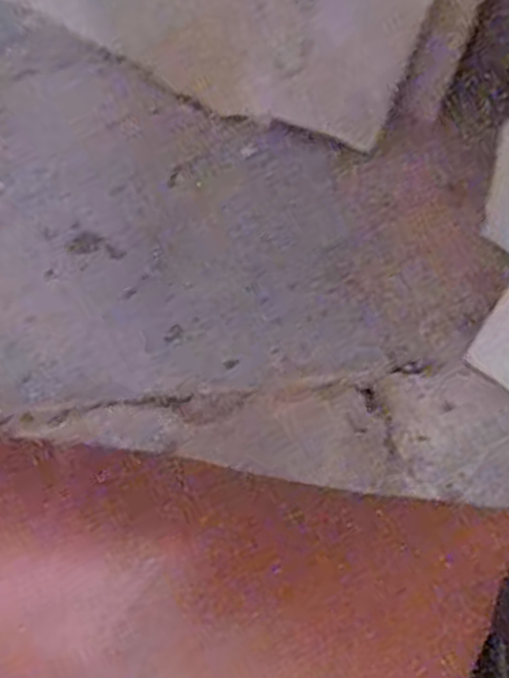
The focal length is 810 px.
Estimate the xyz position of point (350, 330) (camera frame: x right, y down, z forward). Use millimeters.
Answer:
(83, -7, 691)

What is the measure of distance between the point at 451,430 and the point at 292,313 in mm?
172

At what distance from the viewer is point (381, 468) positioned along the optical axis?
24.42 inches

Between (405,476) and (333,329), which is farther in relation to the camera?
(333,329)

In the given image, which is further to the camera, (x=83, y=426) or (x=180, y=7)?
(x=180, y=7)

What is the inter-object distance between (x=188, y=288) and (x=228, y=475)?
0.180m

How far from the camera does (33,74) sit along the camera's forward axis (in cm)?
84.6

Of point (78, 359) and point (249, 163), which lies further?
point (249, 163)

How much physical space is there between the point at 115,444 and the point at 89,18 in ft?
1.510

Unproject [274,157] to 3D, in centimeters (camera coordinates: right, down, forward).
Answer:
(2.0, -17.2, 77.3)

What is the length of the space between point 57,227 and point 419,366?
354 mm

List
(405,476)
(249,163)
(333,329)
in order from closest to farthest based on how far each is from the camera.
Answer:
(405,476) → (333,329) → (249,163)

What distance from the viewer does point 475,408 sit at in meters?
0.637

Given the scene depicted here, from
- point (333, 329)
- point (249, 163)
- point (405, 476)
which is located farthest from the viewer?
point (249, 163)

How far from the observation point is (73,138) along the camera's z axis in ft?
2.644

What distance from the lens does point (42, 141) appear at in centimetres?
80.8

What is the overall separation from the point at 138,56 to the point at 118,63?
0.076 ft

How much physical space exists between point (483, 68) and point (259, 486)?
401mm

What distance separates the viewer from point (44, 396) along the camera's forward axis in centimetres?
67.8

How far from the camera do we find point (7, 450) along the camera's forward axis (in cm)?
64.6

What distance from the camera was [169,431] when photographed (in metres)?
0.655

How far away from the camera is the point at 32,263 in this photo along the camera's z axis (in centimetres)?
74.4

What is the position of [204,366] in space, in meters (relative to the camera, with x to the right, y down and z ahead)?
(-0.042, 0.023, 0.681)
